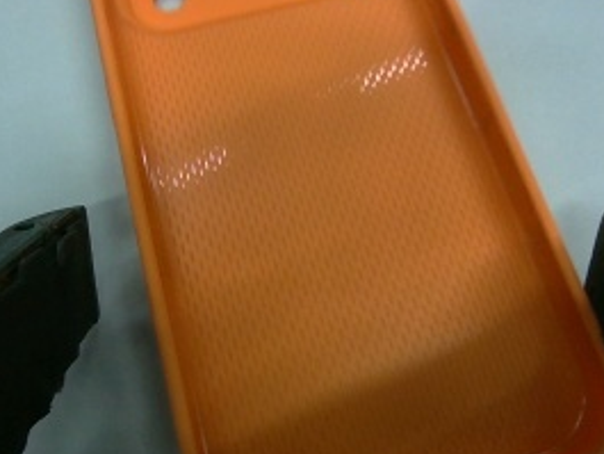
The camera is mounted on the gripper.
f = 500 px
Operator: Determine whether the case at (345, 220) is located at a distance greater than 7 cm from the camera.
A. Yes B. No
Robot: A.
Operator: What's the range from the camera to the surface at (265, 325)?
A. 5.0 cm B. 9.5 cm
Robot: B.
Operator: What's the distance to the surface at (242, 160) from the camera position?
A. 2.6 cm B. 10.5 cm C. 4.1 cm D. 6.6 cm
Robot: B.
